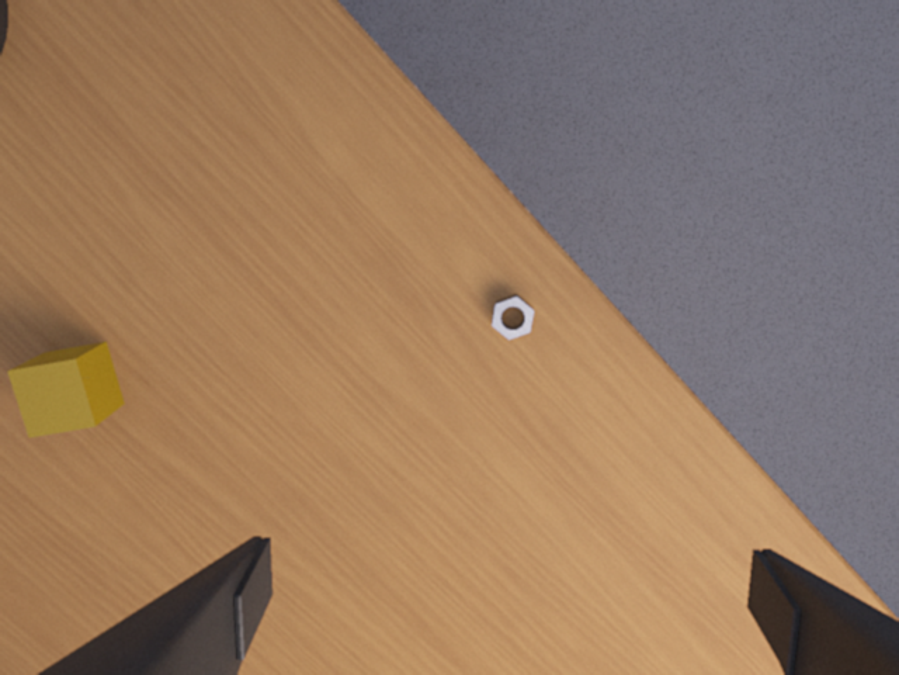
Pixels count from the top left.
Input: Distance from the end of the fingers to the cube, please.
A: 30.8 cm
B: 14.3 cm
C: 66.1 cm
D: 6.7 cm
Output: A
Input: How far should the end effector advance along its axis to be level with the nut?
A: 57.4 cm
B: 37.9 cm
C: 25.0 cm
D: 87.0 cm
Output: C
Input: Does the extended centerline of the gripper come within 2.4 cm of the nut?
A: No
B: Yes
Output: B
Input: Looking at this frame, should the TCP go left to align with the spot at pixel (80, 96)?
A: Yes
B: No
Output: A
